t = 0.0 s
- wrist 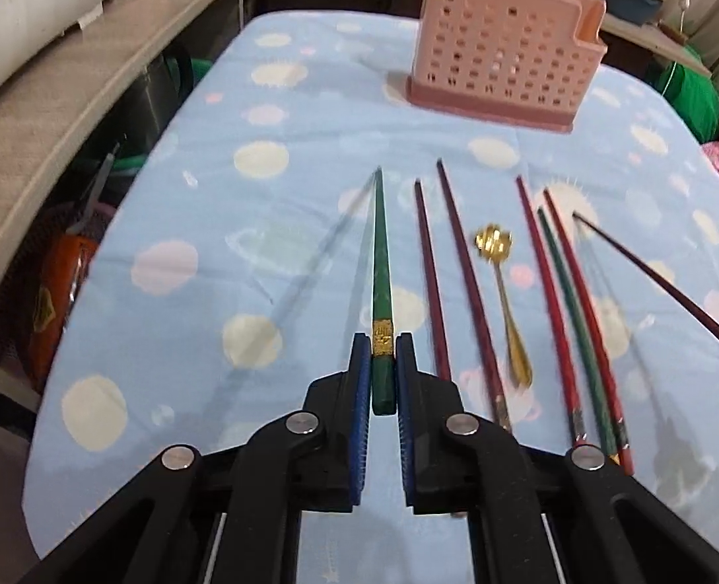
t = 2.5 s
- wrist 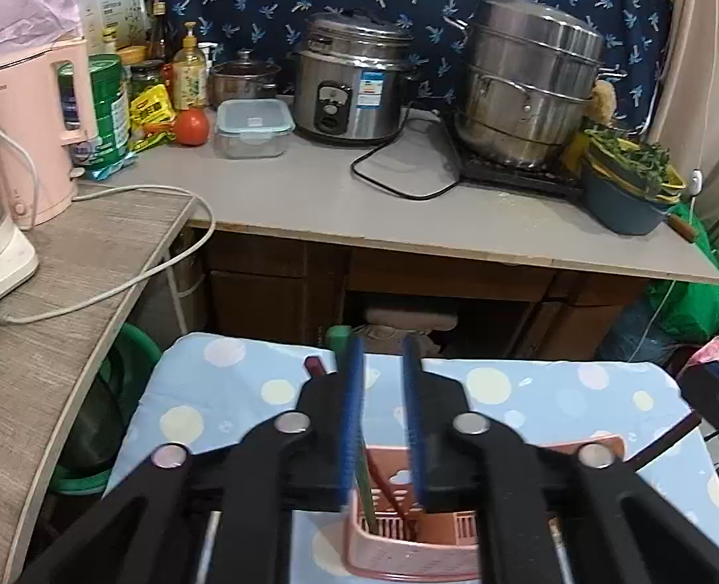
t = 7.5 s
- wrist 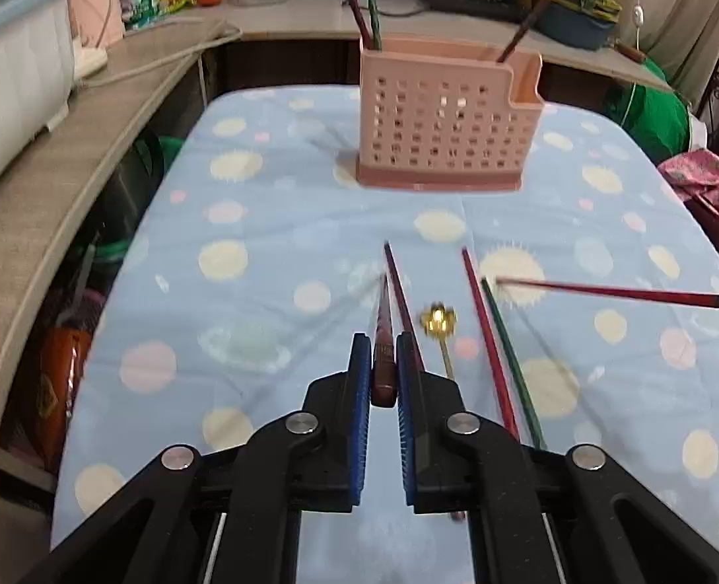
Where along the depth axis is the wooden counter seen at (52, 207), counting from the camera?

~286 millimetres

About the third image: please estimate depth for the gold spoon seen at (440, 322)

~308 millimetres

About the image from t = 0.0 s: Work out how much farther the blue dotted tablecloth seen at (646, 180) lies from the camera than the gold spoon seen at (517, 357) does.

~106 millimetres

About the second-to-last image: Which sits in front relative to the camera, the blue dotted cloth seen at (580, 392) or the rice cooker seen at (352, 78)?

The blue dotted cloth

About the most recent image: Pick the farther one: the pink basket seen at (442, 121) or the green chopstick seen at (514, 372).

The pink basket

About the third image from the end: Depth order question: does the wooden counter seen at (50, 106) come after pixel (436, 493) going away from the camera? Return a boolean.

True

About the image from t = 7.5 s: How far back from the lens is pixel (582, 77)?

~808 millimetres

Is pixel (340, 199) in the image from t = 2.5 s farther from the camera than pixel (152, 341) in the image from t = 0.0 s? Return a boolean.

True

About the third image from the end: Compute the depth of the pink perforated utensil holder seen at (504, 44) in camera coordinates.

~296 millimetres

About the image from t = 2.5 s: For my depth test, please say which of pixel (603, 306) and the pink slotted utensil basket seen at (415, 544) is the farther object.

Pixel (603, 306)

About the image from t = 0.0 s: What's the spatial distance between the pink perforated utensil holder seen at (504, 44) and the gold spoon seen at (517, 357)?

~269 millimetres

